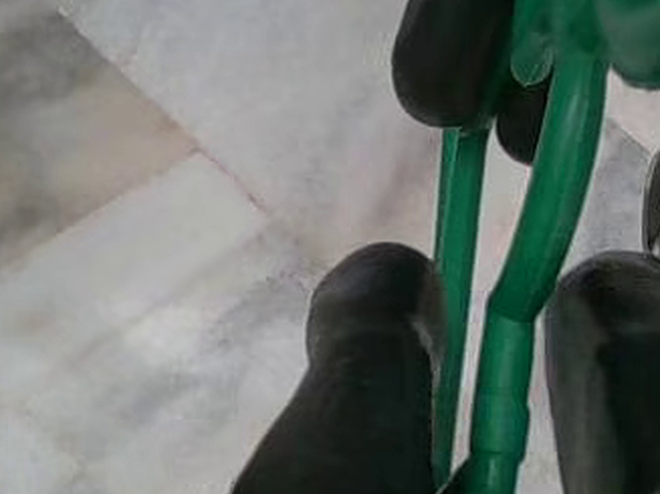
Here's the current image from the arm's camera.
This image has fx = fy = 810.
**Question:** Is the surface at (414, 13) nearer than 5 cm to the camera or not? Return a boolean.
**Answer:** false

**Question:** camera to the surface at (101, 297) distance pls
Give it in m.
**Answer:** approx. 0.795 m

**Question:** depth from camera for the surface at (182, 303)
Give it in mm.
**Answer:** approx. 784 mm

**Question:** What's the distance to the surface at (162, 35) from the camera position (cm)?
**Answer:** approx. 89.0 cm

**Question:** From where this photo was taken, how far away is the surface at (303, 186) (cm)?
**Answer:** approx. 81.3 cm

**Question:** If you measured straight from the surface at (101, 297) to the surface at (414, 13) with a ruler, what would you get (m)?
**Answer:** approx. 0.718 m

